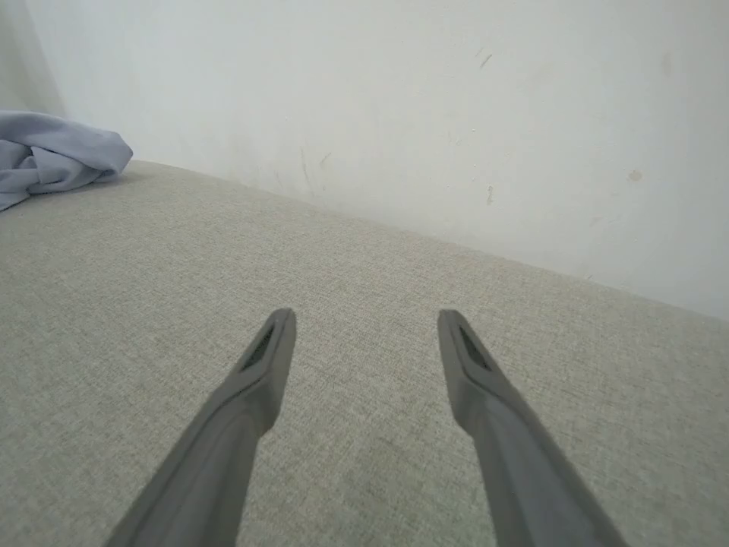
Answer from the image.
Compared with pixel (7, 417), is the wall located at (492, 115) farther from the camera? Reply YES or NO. YES
